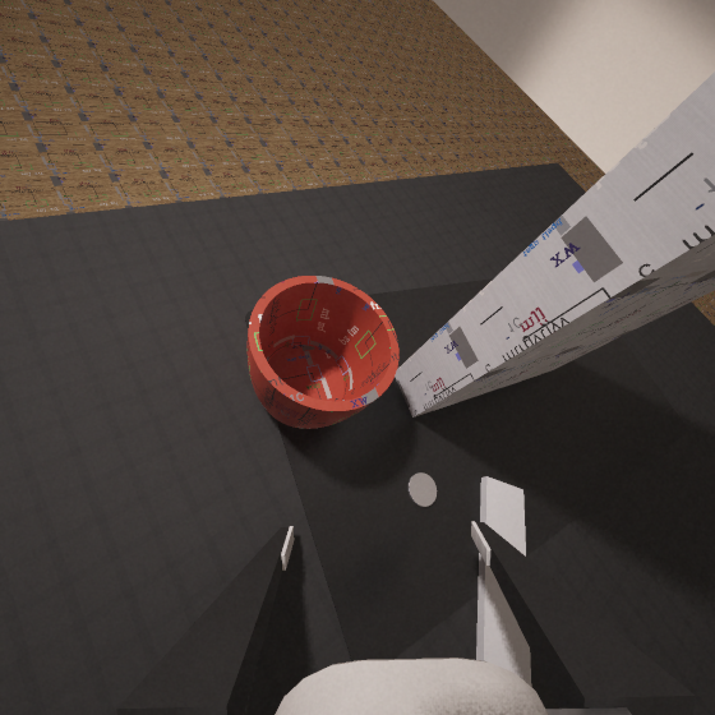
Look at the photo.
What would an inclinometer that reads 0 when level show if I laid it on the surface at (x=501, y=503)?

0°

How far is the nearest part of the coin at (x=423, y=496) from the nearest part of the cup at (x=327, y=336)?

6 centimetres

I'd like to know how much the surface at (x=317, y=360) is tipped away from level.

0°

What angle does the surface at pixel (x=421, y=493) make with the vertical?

90°

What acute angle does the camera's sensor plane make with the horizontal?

34°

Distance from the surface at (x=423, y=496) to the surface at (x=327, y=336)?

12 centimetres

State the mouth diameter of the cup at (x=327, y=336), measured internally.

7 centimetres

